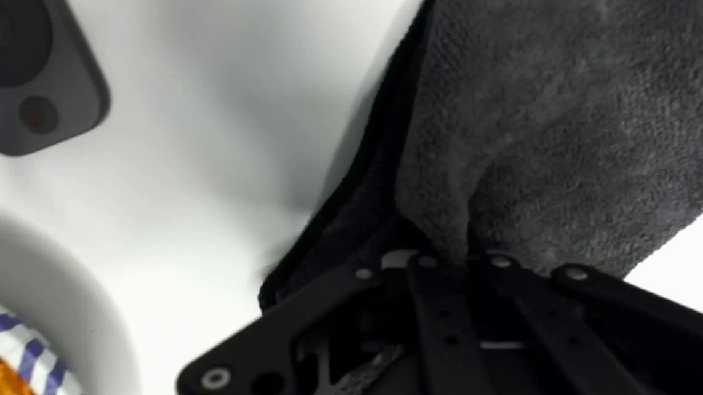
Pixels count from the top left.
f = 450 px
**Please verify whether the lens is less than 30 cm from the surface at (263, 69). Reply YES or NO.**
YES

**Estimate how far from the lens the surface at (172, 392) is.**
8.0 cm

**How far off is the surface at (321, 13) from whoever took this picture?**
15.6 cm

